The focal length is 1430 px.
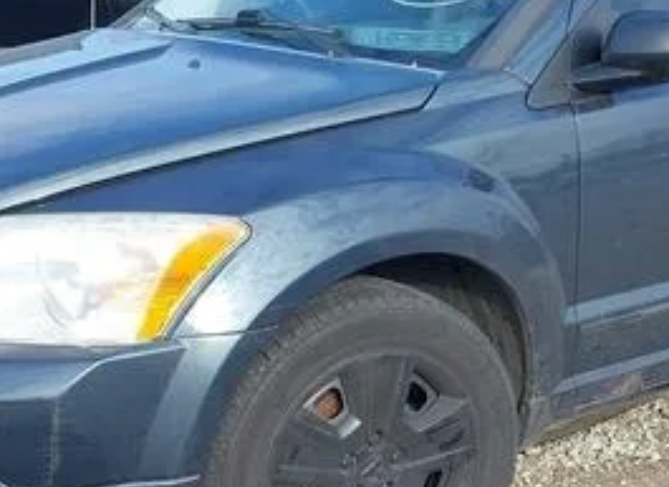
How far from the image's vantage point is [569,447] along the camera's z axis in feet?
14.0

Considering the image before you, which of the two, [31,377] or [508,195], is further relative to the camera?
[508,195]

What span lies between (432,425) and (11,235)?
101 cm

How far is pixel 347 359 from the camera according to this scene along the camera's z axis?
2966 millimetres

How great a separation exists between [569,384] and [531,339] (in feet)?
0.74

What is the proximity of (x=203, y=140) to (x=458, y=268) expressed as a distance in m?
0.67

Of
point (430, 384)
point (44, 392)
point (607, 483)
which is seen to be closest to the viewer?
point (44, 392)

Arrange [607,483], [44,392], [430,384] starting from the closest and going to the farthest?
1. [44,392]
2. [430,384]
3. [607,483]

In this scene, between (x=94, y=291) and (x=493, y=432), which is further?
(x=493, y=432)

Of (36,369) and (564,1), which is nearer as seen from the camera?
(36,369)

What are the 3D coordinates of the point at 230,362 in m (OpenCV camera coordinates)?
(-0.20, 0.23, 2.78)

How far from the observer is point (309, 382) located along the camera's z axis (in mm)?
2916

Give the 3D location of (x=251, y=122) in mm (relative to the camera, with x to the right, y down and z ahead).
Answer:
(-175, -256, 3035)

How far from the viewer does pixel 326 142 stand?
3.03 m

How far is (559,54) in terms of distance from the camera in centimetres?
338

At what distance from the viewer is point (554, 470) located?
409cm

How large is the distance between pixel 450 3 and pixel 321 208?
2.90ft

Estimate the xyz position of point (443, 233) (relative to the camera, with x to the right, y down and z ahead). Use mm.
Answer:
(234, -22, 3068)

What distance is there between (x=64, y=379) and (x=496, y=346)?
1.12 m

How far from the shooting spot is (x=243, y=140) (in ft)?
9.77

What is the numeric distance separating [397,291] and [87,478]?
775 mm

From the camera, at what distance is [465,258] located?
3.14 meters

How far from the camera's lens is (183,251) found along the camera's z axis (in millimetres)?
2764
